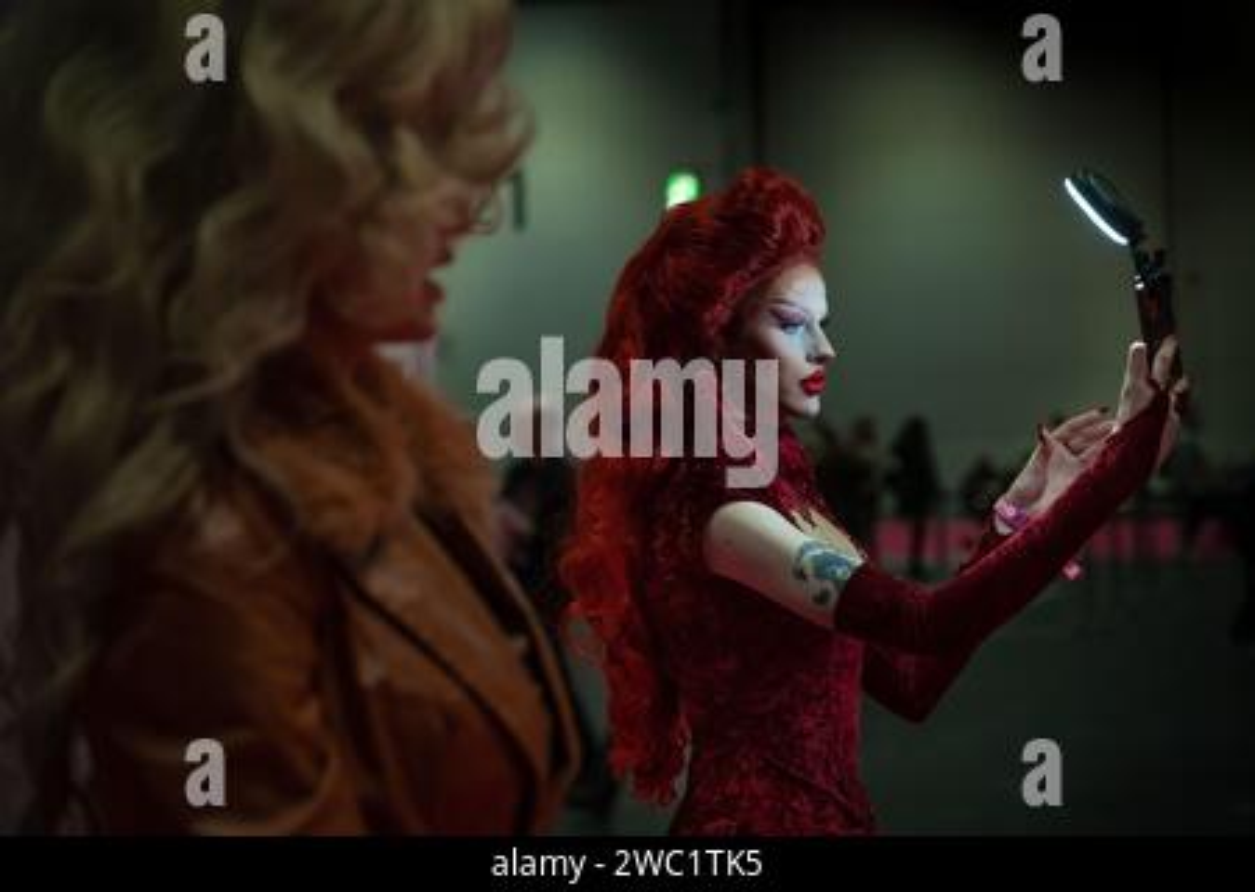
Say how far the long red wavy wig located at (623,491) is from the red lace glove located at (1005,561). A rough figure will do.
That's roughly 53 cm.
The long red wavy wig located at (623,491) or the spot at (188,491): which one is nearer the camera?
The spot at (188,491), by the look of it.
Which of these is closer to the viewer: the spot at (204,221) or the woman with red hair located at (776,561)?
It looks like the spot at (204,221) is nearer.
